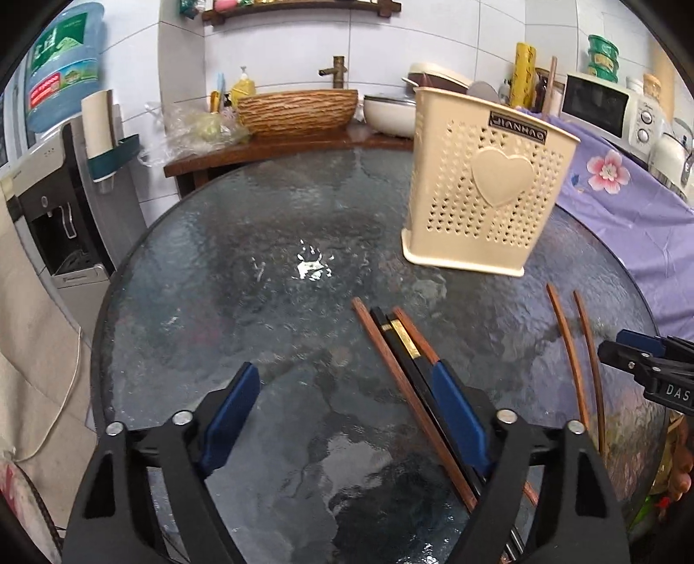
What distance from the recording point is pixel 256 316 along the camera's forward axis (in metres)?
0.196

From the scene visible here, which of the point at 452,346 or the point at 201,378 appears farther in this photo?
the point at 452,346

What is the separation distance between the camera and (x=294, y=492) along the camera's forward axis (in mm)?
108

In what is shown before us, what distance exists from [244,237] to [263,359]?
163mm

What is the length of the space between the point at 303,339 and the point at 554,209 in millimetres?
554

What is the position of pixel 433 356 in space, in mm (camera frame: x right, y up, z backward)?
(57, -42, -164)

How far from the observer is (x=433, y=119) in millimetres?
152

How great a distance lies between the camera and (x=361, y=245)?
0.267 metres

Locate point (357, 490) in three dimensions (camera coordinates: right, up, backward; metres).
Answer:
(0.006, -0.103, -0.110)

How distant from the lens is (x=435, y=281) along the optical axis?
9.03 inches

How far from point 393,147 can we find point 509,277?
0.566 m

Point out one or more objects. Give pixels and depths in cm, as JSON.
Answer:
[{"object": "cream perforated utensil holder", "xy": [482, 195], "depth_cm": 18.7}]

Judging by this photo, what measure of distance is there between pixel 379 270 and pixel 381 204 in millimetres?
143

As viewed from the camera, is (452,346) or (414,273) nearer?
(452,346)

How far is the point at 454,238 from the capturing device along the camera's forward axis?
0.732 feet

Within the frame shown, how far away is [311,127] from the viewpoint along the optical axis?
0.635 m

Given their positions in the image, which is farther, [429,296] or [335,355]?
[429,296]

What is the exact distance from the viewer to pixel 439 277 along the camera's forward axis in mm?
234
